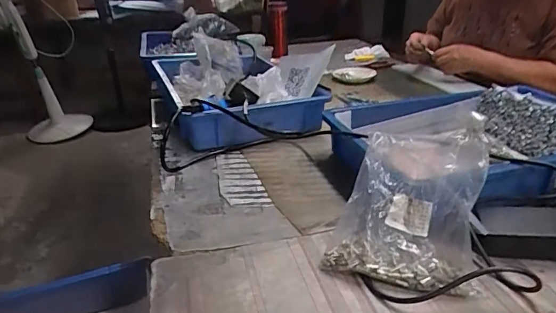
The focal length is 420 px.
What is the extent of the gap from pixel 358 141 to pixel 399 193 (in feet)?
0.471

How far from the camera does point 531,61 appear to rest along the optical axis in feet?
3.241

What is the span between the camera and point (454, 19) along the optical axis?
3.842ft

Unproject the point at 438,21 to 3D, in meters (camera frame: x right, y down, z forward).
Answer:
(0.476, -0.401, 1.249)

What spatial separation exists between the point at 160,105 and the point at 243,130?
0.332 m

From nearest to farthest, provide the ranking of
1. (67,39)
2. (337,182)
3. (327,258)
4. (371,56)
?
1. (327,258)
2. (337,182)
3. (371,56)
4. (67,39)

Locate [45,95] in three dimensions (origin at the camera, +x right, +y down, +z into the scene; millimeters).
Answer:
(-1171, -306, 2110)

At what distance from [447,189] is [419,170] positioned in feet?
0.122

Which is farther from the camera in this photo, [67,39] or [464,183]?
[67,39]

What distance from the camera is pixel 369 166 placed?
501 millimetres

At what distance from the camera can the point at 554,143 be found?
643 mm

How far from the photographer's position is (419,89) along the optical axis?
1.113m

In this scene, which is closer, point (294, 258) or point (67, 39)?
point (294, 258)

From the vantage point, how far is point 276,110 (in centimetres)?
77.7

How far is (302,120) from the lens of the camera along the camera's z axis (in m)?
0.803

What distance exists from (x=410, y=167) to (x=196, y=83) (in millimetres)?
576

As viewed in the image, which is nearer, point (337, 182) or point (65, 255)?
point (337, 182)

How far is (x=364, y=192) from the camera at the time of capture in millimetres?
487

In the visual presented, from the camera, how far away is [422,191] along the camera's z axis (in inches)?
18.57

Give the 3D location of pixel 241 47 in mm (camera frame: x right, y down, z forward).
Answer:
(-105, -314, 1204)

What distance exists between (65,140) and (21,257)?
857mm

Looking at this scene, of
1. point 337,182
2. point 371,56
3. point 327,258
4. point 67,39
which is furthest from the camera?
point 67,39

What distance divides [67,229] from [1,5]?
1011 mm
